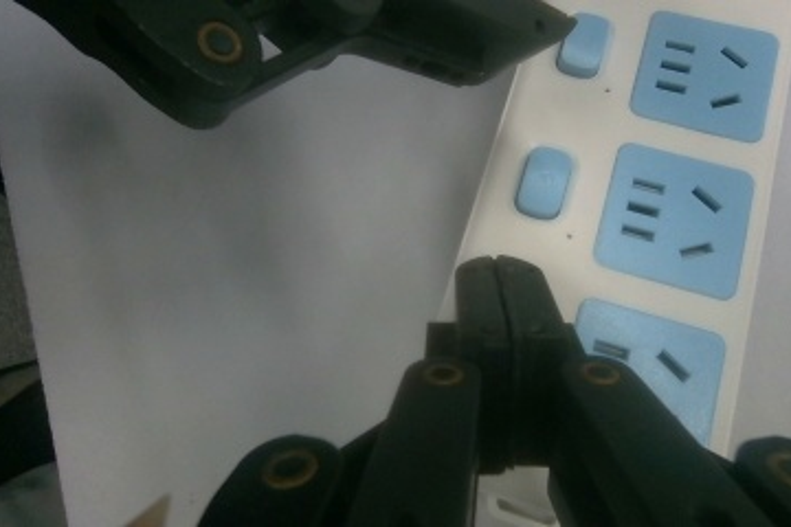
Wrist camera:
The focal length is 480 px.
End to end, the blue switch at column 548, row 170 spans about 0.018 m.
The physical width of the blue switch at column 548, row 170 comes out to 0.011 m.
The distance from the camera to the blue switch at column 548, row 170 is 0.119 m.
